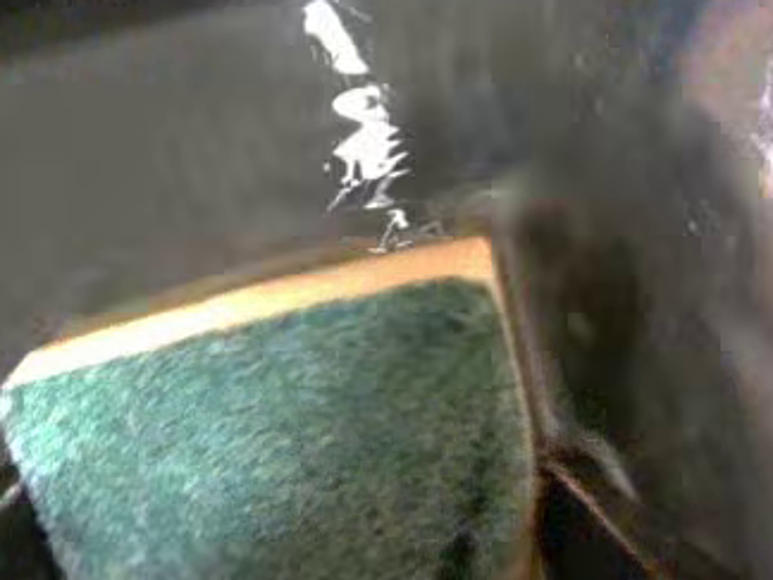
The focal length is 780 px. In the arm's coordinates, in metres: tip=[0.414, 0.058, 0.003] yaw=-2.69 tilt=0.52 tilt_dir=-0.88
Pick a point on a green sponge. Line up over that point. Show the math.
Green sponge: at (280, 423)
Going straight down, the gripper lands at: (292, 488)
Error right in the picture ≈ 0.001 m
Error up in the picture ≈ 0.011 m
Picture right, in the arm's axes = (cos(yaw), sin(yaw)) = (cos(-2.69), sin(-2.69)) = (-0.900, -0.436)
Picture up, in the arm's axes = (-sin(yaw), cos(yaw)) = (0.436, -0.900)
Move = error right * picture right + error up * picture up = 0.001 * (-0.900, -0.436) + 0.011 * (0.436, -0.900) = (0.004, -0.010) m
New position = tip + move = (0.414, 0.058) + (0.004, -0.010) = (0.418, 0.048) m
Distance to move = sqrt(0.004^2 + (-0.010)^2) = 0.011 m
Already lined up (within 0.02 m)? 0.011 < 0.02, so yes
